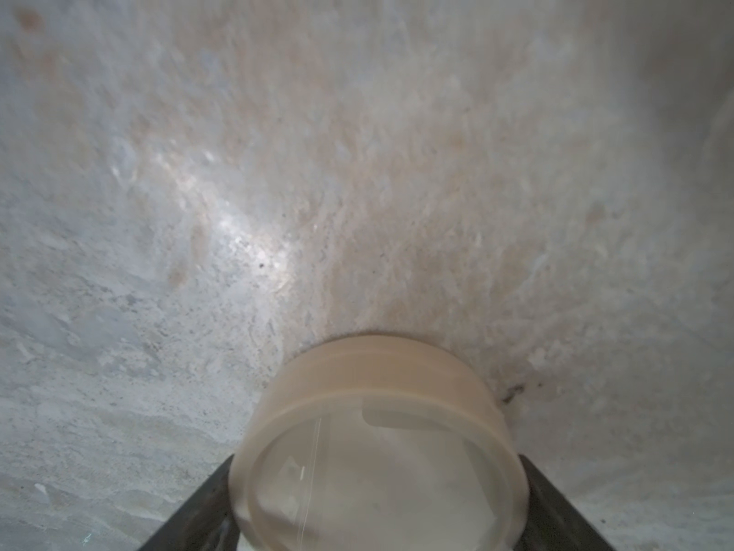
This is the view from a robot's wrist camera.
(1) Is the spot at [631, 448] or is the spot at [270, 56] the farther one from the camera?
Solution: the spot at [631, 448]
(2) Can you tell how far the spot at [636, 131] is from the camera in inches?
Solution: ~2.5 inches
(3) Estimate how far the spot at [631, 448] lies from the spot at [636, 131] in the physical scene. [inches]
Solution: ~3.5 inches
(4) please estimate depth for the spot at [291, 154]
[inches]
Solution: ~2.9 inches
